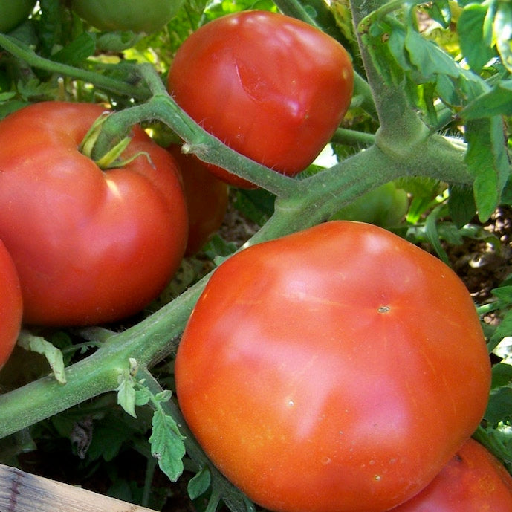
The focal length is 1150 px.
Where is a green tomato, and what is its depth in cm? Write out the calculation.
Pixel: (377, 206)
Opposite edges: (331, 217), (408, 200)
Span in pixels = sqrt((408 - 331)**2 + (217 - 200)**2) = 79 px
Real span ~ 3.8 cm
Distance from the camera = focal length * real span / span in pixels = 1150 * 3.8 / 79 = 55.3 cm
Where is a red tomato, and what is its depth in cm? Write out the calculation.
Pixel: (264, 88)
Opposite edges: (177, 55), (342, 116)
Span in pixels = sqrt((342 - 177)**2 + (116 - 55)**2) = 176 px
Real span ~ 6.8 cm
Distance from the camera = focal length * real span / span in pixels = 1150 * 6.8 / 176 = 44.4 cm
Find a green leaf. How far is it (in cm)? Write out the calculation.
Pixel: (487, 163)
Opposite edges: (486, 119), (488, 217)
Span in pixels = sqrt((488 - 486)**2 + (217 - 119)**2) = 98 px
Real span ~ 3.3 cm
Distance from the camera = focal length * real span / span in pixels = 1150 * 3.3 / 98 = 38.7 cm
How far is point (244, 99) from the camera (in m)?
0.44
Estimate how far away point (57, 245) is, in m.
0.42
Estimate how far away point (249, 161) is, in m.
0.44
